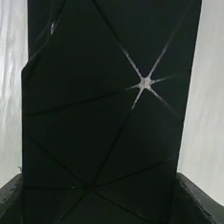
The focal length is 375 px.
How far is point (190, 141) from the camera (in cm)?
16.1
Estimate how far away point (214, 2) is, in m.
0.140
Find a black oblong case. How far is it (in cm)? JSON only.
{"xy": [106, 146], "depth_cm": 12.0}
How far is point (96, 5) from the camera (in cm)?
10.5
